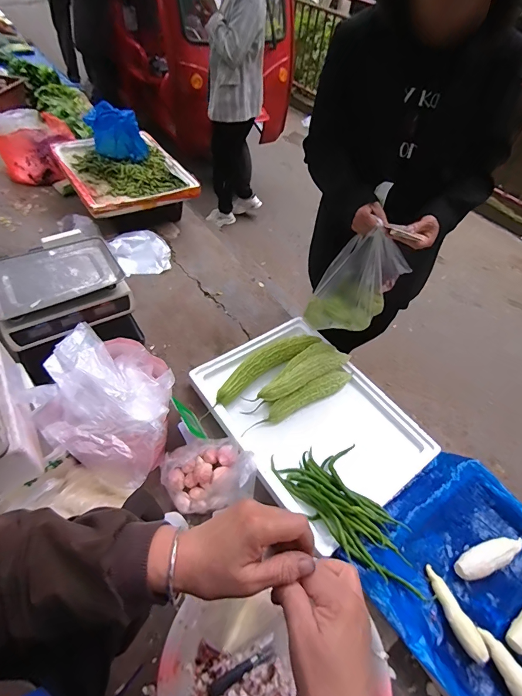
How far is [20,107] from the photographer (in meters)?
1.996

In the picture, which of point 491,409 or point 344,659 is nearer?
point 344,659

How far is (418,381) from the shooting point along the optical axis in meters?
1.993

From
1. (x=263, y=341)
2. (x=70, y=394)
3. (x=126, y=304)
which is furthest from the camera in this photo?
(x=263, y=341)

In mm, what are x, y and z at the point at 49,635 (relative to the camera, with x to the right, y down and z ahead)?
(-181, 246, 311)

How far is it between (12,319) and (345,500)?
0.925 meters

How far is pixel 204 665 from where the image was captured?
0.702 m

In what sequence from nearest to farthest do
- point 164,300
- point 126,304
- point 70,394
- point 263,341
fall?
point 70,394, point 126,304, point 263,341, point 164,300

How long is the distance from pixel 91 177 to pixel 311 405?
1.297 m

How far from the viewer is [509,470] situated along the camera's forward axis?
1.780 m

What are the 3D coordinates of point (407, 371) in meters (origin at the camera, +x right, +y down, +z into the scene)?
(0.810, 0.128, 2.014)

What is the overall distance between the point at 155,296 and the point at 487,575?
48.02 inches

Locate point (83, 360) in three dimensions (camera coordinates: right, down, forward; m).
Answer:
(-0.404, 0.029, 0.829)

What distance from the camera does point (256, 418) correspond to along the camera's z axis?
3.375 ft

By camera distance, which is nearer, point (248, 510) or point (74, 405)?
point (248, 510)

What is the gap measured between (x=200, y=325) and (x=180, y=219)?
64.6 cm

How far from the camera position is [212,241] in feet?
5.031

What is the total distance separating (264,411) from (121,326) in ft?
1.612

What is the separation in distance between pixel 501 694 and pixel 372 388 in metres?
0.686

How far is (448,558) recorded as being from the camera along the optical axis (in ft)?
2.750

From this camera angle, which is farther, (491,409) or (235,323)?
(491,409)

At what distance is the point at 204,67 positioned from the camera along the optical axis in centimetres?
219.3

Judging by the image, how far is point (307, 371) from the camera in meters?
1.035
